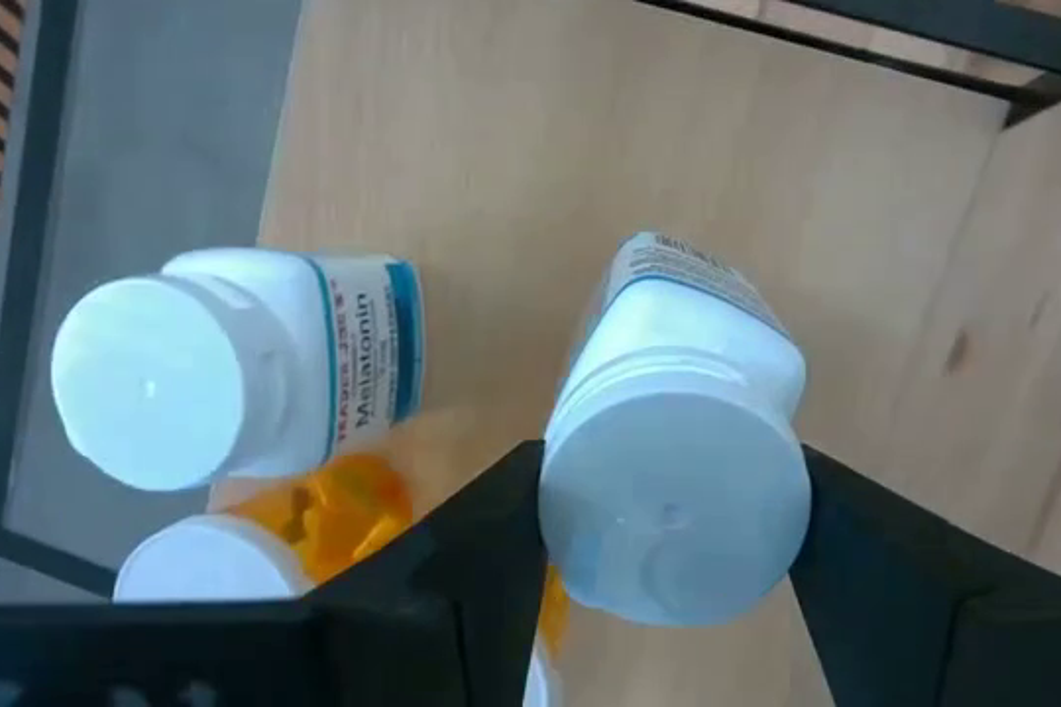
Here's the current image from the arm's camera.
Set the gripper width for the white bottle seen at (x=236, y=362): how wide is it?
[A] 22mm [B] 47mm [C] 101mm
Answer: [B] 47mm
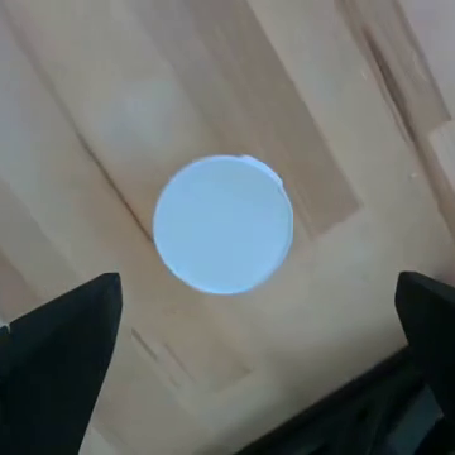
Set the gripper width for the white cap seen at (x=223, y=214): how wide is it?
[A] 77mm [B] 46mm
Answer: [B] 46mm
